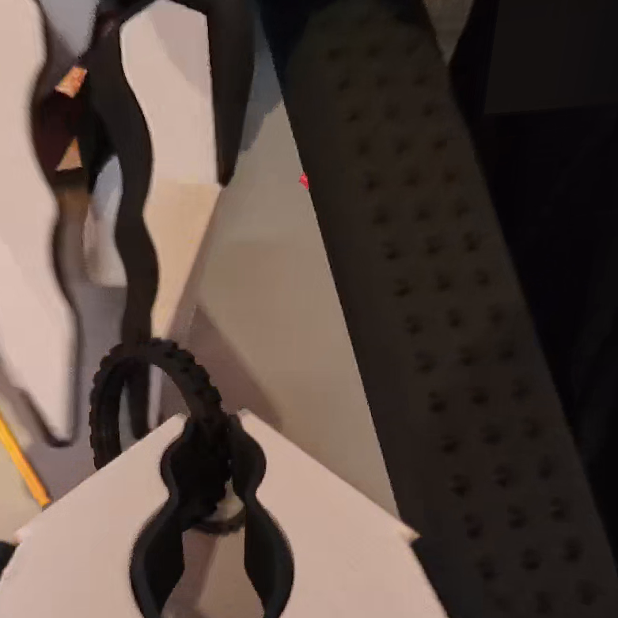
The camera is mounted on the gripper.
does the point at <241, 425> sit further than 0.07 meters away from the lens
yes
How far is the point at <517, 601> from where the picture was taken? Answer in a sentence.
In camera coordinates, the point at <517, 601> has a depth of 0.292 meters.
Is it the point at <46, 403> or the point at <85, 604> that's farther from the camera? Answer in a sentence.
From the camera's viewpoint, the farther of the point at <46, 403> and the point at <85, 604> is the point at <46, 403>.
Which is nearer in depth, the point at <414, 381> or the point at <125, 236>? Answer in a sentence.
From the camera's viewpoint, the closer of the point at <414, 381> and the point at <125, 236> is the point at <125, 236>.
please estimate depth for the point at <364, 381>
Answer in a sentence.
From the viewpoint of this photo, the point at <364, 381> is 0.347 meters away.
